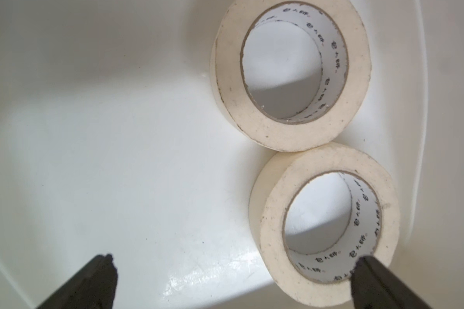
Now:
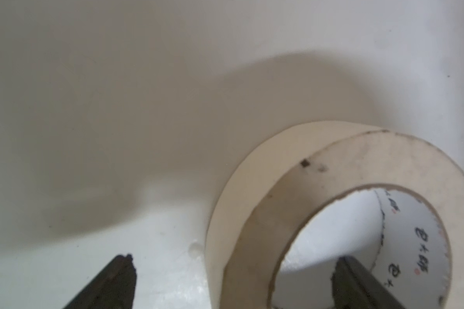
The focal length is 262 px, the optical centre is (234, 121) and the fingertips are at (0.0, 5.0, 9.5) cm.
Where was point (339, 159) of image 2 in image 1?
out of view
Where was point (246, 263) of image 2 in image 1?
[227, 41]
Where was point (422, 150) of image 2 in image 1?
out of view
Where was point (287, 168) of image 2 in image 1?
out of view
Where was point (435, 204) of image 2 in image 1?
[331, 14]
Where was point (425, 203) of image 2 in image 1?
[324, 13]
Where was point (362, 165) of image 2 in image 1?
out of view
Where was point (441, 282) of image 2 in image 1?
[344, 65]
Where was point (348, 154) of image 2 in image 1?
out of view
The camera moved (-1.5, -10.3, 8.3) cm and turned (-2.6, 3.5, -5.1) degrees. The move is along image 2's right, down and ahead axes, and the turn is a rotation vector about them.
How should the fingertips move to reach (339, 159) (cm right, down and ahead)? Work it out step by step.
Same point in image 1: out of view, so can't triangulate
Estimated depth ≈ 9.0 cm
Right of the camera = (x - centre x) * depth / focal length = (339 - 234) * 9.0 / 262 = 3.6 cm
Down from the camera = (y - centre y) * depth / focal length = (159 - 121) * 9.0 / 262 = 1.3 cm
Offset = (right, down, depth) - fingertips = (3.6, 1.3, 9.0) - (0.0, 5.0, 9.5) = (3.6, -3.7, -0.5) cm
Is that point where the fingertips would close? no
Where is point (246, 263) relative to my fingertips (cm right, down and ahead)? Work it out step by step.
Same point in image 1: (227, 41)
Lens distortion: small, but non-square pixels can throw off triangulation
Estimated depth ≈ 8.7 cm
Right of the camera ≈ 0.4 cm
Down from the camera ≈ 4.4 cm
Offset = (right, down, depth) - fingertips = (0.4, 4.4, 8.7) - (0.0, 5.0, 9.5) = (0.4, -0.6, -0.8) cm
Is that point where the fingertips would close? yes
